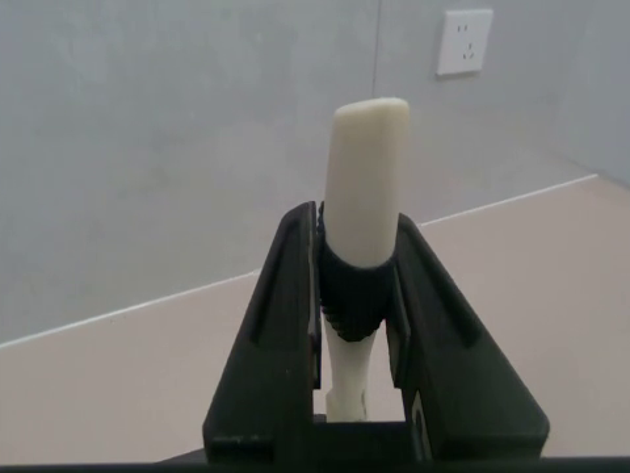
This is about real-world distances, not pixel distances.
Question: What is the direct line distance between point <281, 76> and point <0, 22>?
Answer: 10.6 inches

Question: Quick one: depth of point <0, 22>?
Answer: 14.4 inches

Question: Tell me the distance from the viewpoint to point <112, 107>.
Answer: 17.3 inches

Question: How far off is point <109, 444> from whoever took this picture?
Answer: 16.0 inches

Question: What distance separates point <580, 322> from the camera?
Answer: 22.2 inches

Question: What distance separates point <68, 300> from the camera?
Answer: 21.0 inches

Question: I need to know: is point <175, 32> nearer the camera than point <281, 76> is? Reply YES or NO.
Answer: YES

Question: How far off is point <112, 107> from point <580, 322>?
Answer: 24.8 inches

